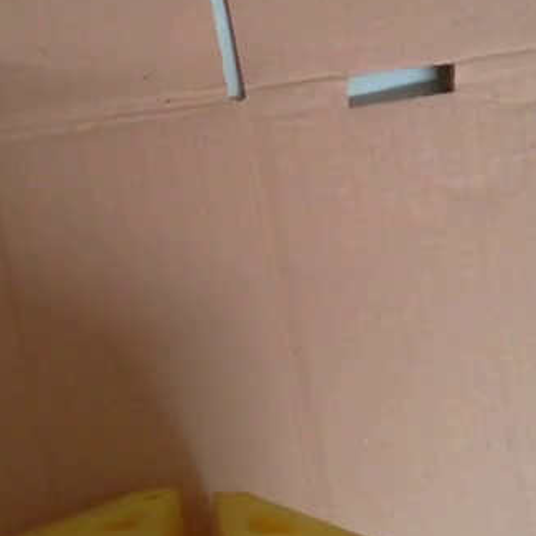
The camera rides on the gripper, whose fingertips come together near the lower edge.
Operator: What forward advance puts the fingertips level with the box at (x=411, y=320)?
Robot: 26 millimetres
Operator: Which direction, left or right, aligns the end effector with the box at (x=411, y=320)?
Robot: right
